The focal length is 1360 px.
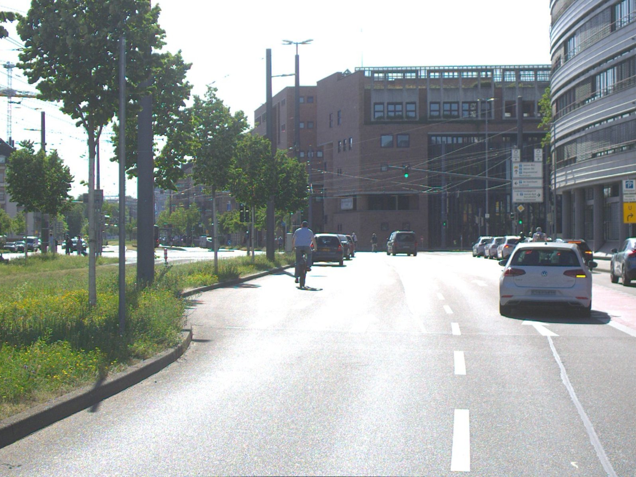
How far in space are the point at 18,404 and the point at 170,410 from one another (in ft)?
4.50

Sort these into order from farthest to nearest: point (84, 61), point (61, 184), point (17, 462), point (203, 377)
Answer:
1. point (61, 184)
2. point (84, 61)
3. point (203, 377)
4. point (17, 462)

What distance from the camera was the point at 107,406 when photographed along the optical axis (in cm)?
1138

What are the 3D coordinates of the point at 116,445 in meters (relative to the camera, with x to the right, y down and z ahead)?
(-1.37, 1.40, 9.25)

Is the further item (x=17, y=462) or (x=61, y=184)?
(x=61, y=184)

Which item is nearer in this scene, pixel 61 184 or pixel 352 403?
pixel 352 403

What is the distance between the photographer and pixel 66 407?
10.3 meters

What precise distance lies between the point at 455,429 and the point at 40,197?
6066 centimetres

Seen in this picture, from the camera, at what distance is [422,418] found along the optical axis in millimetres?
10892

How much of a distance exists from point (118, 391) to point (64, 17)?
434 inches

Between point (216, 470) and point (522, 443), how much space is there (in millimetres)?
2511

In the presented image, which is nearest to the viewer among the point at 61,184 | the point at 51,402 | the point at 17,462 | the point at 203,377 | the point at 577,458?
the point at 17,462

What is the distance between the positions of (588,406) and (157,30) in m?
12.0

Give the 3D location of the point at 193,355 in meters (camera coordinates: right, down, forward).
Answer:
(-1.47, 1.37, 16.07)

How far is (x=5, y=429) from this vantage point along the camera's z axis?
29.8 feet

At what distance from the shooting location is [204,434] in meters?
9.81

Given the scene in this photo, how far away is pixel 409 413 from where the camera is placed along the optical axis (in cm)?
1138

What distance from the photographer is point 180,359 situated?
14933mm

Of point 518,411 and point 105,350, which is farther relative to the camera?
point 105,350

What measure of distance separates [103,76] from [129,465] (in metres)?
14.3

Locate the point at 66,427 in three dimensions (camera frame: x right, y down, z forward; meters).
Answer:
(-1.86, 1.39, 10.05)

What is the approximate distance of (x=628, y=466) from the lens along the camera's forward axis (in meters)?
9.13

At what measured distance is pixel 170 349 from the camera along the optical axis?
15171 millimetres
